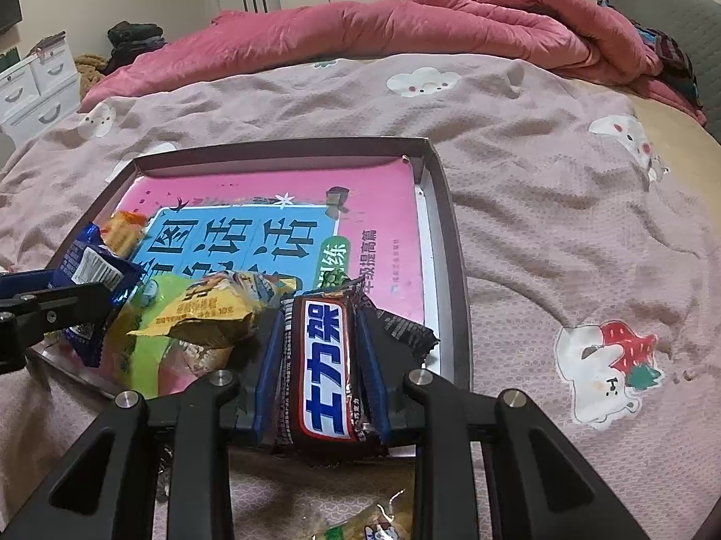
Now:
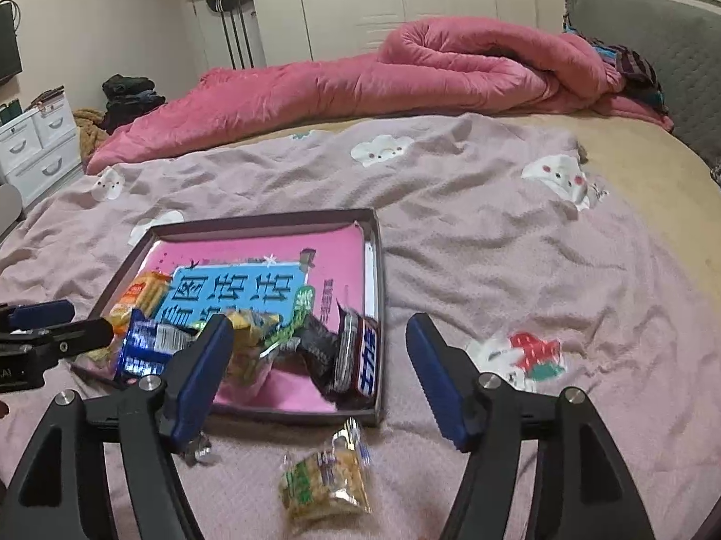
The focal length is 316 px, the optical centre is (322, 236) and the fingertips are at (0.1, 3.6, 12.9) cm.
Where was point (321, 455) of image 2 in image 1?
[374, 530]
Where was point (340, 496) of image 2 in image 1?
out of view
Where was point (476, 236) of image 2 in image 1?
[560, 189]
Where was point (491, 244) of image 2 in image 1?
[576, 203]
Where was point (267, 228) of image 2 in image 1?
[282, 160]
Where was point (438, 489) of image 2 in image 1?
out of view
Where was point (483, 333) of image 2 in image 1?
[574, 319]
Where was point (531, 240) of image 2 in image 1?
[616, 205]
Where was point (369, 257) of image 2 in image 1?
[422, 204]
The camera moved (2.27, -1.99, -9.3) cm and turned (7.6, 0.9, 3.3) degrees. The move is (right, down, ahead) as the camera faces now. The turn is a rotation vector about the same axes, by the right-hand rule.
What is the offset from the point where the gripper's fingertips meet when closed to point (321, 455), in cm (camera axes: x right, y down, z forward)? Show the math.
Same point in image 1: (374, 530)
Lens distortion: too large to triangulate
Estimated depth ≈ 15.2 cm
Right of the camera ≈ 0.0 cm
Down from the camera ≈ 12.8 cm
From the fingertips = (right, down, depth) - fingertips = (0.0, 12.8, 15.2) - (0.1, 3.6, 12.9) = (-0.1, 9.2, 2.3) cm
If I closed now, would that point be between the fingertips? no
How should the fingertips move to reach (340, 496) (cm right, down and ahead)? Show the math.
Same point in image 1: out of view, so can't triangulate
Estimated depth ≈ 12.6 cm
Right of the camera ≈ 1.0 cm
Down from the camera ≈ 14.0 cm
From the fingertips = (right, down, depth) - fingertips = (1.0, 14.0, 12.6) - (0.1, 3.6, 12.9) = (0.9, 10.4, -0.3) cm
If I closed now, would that point be between the fingertips? no
